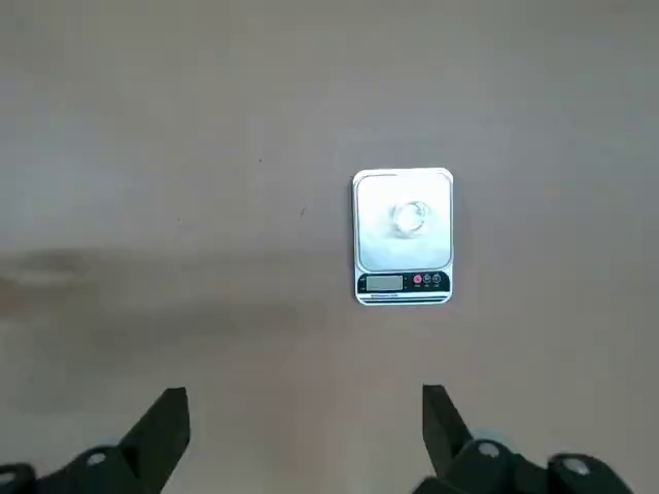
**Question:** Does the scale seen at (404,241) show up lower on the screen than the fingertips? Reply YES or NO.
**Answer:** NO

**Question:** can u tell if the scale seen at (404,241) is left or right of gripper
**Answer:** Right

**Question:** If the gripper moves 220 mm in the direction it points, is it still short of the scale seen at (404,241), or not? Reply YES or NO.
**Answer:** YES

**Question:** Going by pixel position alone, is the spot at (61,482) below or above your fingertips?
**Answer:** Below

